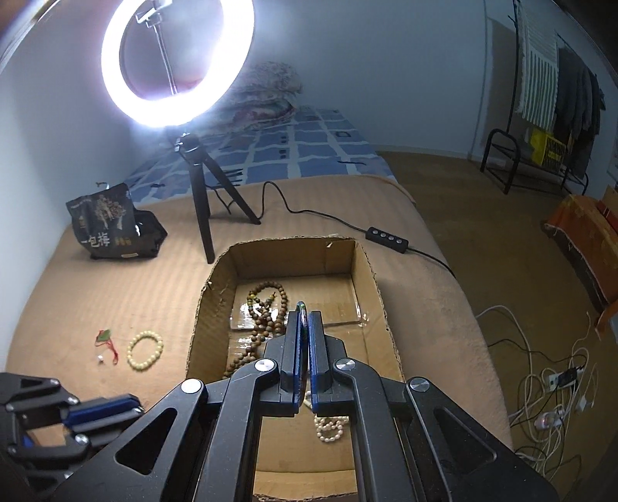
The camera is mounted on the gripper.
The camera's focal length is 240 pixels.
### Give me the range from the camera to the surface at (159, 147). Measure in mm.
958 mm

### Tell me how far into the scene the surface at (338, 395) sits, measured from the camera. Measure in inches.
2.7 in

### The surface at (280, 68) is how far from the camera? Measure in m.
0.791 m

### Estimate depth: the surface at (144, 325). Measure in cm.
27.6 cm

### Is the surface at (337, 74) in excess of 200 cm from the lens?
No

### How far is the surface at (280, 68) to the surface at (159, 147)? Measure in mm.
708 mm

